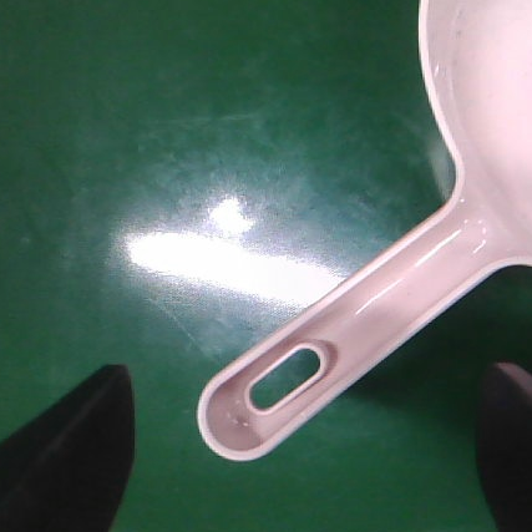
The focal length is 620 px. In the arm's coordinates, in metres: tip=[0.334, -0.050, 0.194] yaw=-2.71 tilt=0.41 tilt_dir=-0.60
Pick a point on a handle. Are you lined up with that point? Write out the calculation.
Handle: at (359, 323)
Spot straight below the gripper: (364, 332)
Error right in the picture ≈ -0.002 m
Error up in the picture ≈ 0.003 m
Picture right, in the arm's axes = (cos(yaw), sin(yaw)) = (cos(-2.71), sin(-2.71)) = (-0.908, -0.418)
Picture up, in the arm's axes = (-sin(yaw), cos(yaw)) = (0.418, -0.908)
Move = error right × picture right + error up × picture up = -0.002 × (-0.908, -0.418) + 0.003 × (0.418, -0.908) = (0.003, -0.002) m
Target = tip + move = (0.334, -0.050) + (0.003, -0.002) = (0.337, -0.052) m
Distance to move = √(0.003² + (-0.002)²) = 0.004 m
Lined up (within 0.02 m)? 0.004 < 0.02, so yes
